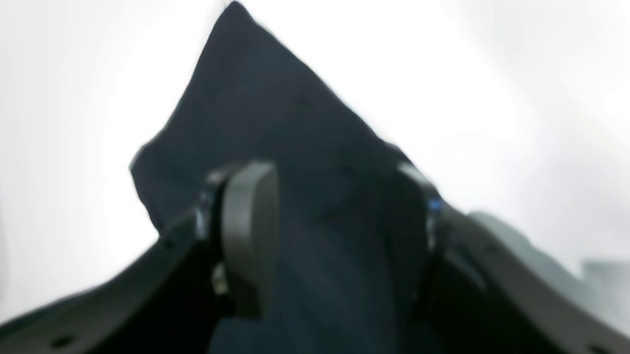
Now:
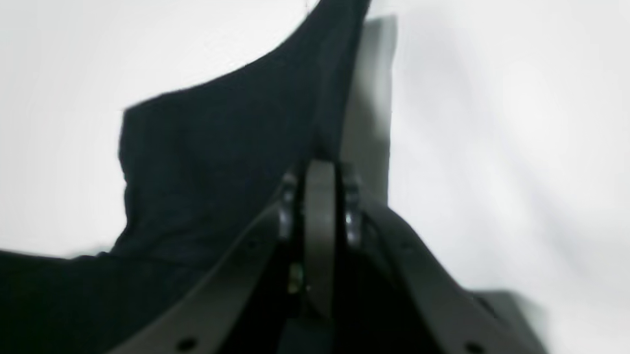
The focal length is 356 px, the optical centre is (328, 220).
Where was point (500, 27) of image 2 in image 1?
out of view
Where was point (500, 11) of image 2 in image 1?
out of view
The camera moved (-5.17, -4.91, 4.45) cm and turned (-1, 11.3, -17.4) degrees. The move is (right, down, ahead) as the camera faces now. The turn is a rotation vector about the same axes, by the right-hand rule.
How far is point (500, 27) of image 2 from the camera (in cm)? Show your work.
Same point in image 1: out of view, so can't triangulate
Depth by eye ≈ 19.0 cm
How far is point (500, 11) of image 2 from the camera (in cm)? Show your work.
Same point in image 1: out of view, so can't triangulate
Depth by eye ≈ 19.0 cm
